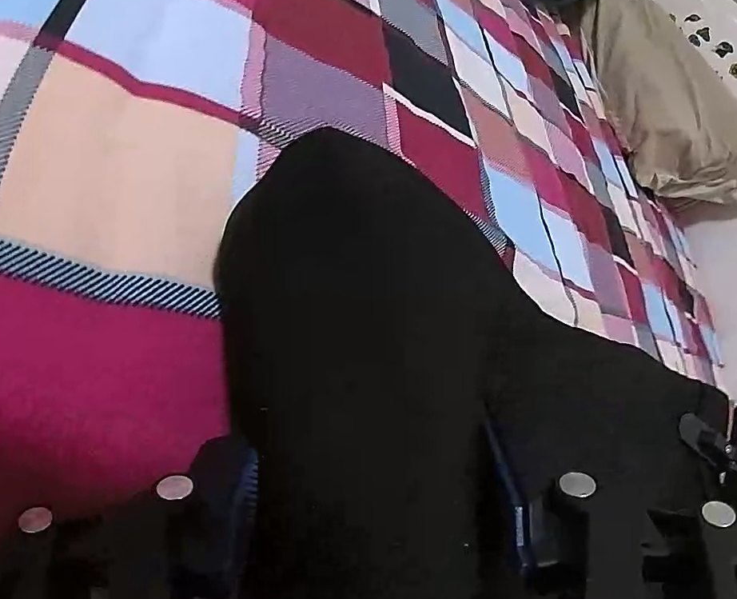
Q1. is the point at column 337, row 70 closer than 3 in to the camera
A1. no

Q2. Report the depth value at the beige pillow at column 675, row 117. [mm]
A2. Looks like 552 mm.

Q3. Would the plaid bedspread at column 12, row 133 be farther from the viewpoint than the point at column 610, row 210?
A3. no

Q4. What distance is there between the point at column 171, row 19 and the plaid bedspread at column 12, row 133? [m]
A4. About 0.070 m.

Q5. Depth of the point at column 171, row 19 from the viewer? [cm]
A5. That's 12.7 cm.

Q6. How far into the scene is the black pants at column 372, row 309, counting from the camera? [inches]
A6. Its depth is about 4.5 in.

